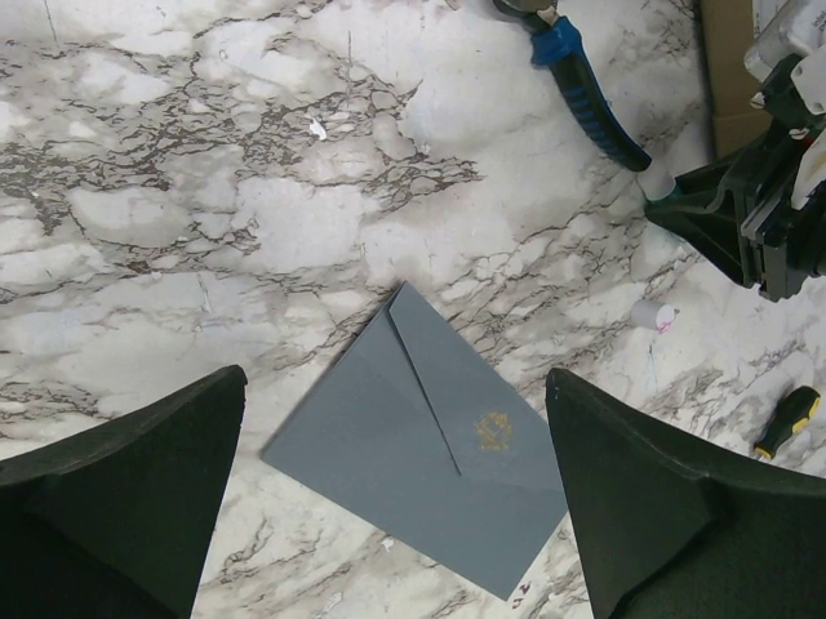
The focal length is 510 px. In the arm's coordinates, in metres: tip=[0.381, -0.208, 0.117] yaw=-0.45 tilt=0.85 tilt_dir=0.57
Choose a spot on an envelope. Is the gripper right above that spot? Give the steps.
Envelope: at (411, 435)
Spot straight below the gripper: (291, 323)
Offset right in the image ≈ 0.063 m
Offset up in the image ≈ -0.068 m
Image right, in the arm's axes = (cos(yaw), sin(yaw)) = (cos(-0.45), sin(-0.45)) = (0.900, -0.435)
Image up, in the arm's axes = (-sin(yaw), cos(yaw)) = (0.435, 0.900)
Move = offset right × image right + offset up × image up = 0.063 × (0.900, -0.435) + (-0.068) × (0.435, 0.900) = (0.027, -0.089) m
Goal = tip + move = (0.381, -0.208) + (0.027, -0.089) = (0.408, -0.297) m
Distance to move = √(0.027² + (-0.089)²) = 0.093 m
Lined up (within 0.02 m)? 0.093 ≥ 0.02, so no
